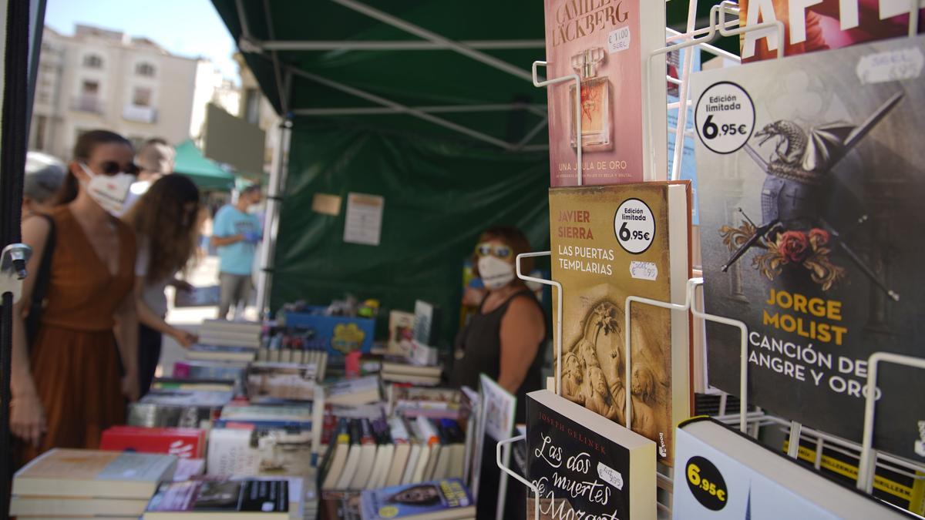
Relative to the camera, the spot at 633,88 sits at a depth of 74.8 cm.
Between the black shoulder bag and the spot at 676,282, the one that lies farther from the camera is the black shoulder bag.
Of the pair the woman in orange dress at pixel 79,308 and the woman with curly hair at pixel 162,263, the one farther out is the woman with curly hair.
